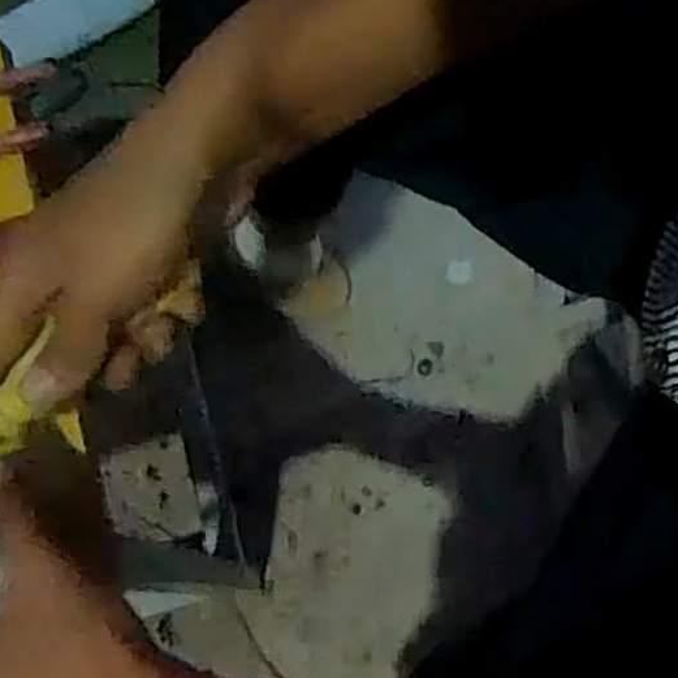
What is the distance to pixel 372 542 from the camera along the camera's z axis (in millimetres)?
809

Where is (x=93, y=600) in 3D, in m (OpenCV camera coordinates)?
(-0.100, 0.108, 0.346)

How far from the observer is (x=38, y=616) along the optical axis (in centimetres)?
34.7

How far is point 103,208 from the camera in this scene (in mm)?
322

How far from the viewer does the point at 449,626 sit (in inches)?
30.36

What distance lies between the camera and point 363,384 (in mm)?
854

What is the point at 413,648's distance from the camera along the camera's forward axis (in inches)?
29.98

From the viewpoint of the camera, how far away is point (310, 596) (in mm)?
792

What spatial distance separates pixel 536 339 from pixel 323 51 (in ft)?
1.89

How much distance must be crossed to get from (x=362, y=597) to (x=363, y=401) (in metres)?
0.20

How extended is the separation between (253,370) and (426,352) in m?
0.18

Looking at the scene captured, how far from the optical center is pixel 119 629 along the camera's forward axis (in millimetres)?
337

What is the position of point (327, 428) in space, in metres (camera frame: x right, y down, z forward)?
(-0.010, 0.091, 0.842)

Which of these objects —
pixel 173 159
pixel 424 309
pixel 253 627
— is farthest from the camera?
pixel 424 309

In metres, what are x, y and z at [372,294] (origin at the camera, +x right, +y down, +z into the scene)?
(0.038, -0.045, 0.870)

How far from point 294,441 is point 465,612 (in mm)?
236

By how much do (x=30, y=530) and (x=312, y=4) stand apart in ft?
0.81

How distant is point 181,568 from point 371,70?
58.8 centimetres

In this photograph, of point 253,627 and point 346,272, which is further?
point 346,272

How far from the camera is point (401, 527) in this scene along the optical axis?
81.3cm

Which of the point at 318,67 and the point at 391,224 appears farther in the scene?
the point at 391,224

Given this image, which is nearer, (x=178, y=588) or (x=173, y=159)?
(x=173, y=159)

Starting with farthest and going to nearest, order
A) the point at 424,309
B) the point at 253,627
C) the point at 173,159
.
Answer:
the point at 424,309, the point at 253,627, the point at 173,159
